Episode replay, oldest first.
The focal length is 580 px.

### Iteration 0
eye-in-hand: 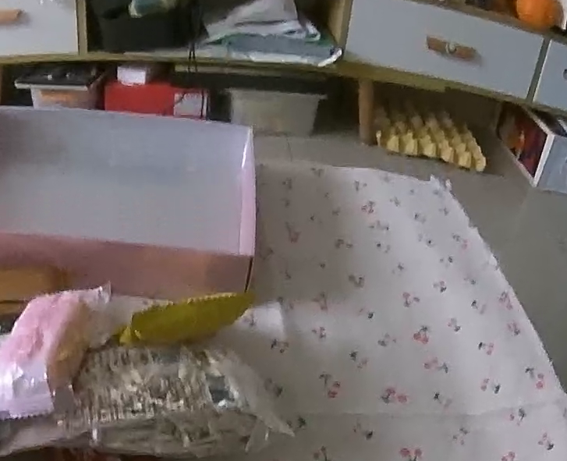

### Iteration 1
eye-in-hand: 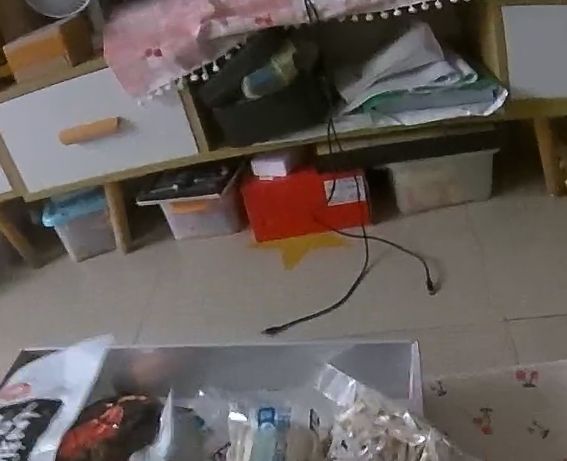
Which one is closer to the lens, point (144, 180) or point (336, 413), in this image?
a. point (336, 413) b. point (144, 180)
a.
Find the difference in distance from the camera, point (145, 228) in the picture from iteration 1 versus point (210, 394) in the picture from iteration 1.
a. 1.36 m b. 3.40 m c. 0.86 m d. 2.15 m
c.
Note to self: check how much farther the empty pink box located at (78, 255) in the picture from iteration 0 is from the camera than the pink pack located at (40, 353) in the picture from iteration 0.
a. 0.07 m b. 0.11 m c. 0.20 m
b.
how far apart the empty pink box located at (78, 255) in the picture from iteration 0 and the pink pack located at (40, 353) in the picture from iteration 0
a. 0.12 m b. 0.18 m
a.
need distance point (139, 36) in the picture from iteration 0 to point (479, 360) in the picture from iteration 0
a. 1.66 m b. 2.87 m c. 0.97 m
c.
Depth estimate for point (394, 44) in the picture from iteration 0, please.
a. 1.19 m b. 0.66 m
a.
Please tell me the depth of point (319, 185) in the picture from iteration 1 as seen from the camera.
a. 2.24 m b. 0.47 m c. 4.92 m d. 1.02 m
d.
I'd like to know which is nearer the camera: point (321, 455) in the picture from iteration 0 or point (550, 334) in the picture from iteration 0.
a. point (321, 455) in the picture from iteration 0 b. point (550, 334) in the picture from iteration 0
a.
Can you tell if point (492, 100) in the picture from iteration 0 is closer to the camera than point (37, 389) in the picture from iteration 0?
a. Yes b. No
b.
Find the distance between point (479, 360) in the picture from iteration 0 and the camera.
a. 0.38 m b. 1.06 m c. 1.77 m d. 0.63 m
a.
